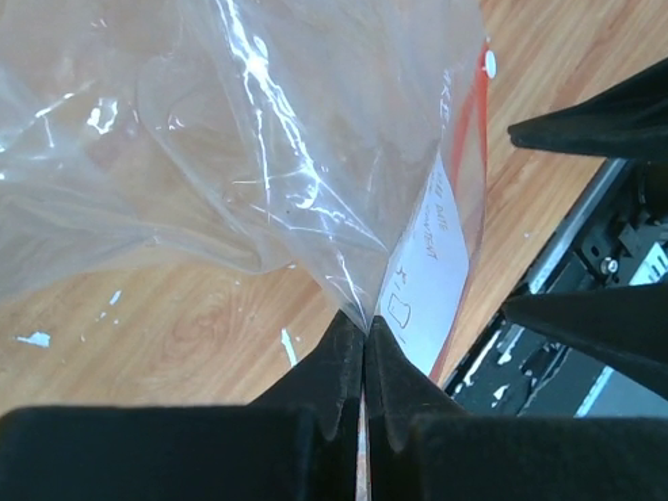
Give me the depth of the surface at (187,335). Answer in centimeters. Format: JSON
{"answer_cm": 30.6}
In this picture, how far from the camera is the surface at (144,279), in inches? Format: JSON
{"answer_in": 11.6}
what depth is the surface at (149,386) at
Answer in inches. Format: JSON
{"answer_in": 11.8}
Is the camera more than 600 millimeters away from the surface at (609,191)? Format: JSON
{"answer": false}
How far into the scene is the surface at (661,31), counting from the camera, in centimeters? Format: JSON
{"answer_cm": 44.0}
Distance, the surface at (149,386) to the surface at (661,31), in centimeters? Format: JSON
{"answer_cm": 49.0}
